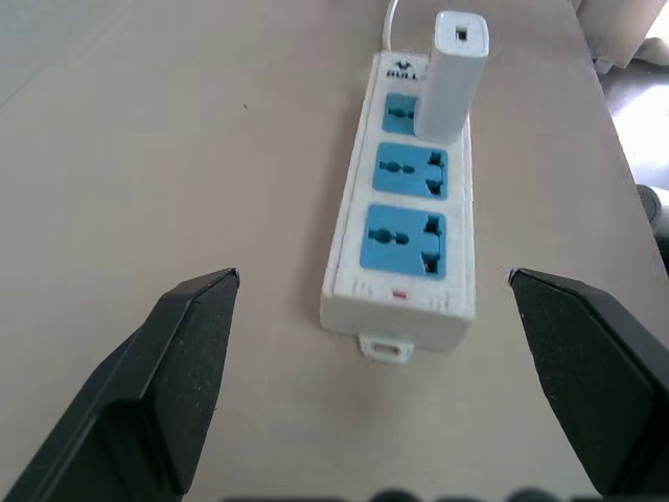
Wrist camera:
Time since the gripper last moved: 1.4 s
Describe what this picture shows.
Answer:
A white power strip with blue sockets and a white adapter plugged into it lies on a pale surface between two dark gripper fingers.
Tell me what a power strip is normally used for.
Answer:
Powering several devices from one outlet.
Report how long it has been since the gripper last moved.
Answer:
1.4 s
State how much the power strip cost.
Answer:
Can't tell from the photo.
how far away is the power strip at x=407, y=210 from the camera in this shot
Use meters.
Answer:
About 0.175 meters
